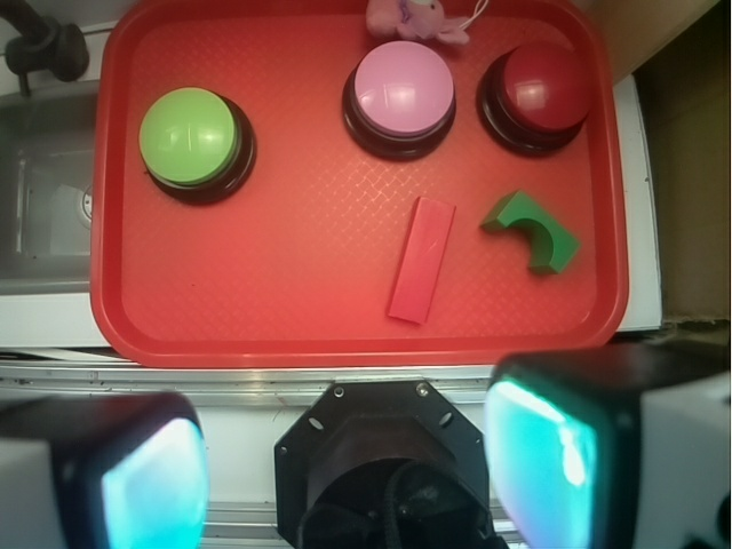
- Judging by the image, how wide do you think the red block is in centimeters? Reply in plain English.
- Just about 2.8 centimeters.
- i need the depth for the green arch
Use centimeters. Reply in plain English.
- Around 28.0 centimeters.
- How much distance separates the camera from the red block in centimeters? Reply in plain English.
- Roughly 27.3 centimeters.
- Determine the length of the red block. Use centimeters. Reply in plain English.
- around 8.9 centimeters
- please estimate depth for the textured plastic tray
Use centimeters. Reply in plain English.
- It's about 28.4 centimeters away.
